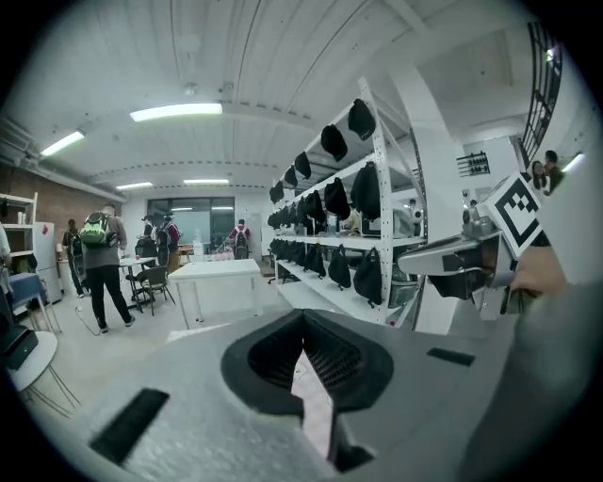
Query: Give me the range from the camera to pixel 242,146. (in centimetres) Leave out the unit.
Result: 247
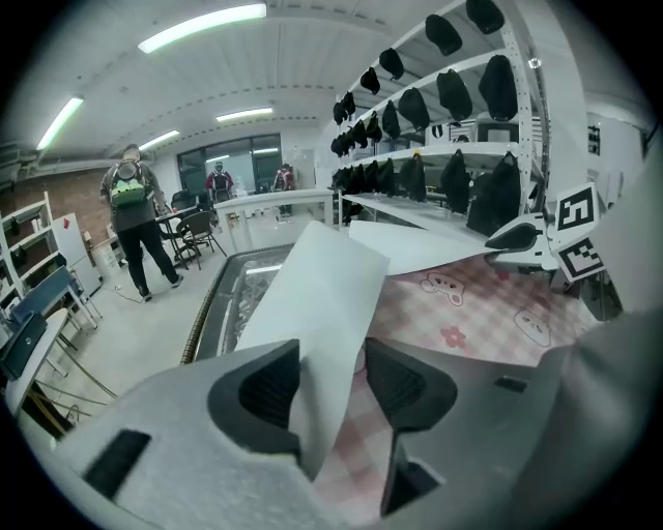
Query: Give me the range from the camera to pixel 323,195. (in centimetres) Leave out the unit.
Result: 102
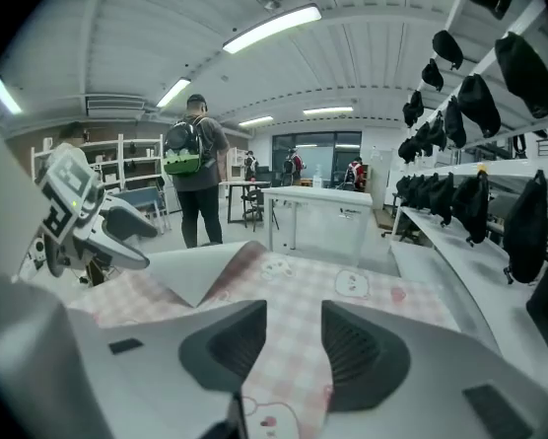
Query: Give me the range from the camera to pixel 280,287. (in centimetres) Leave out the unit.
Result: 29
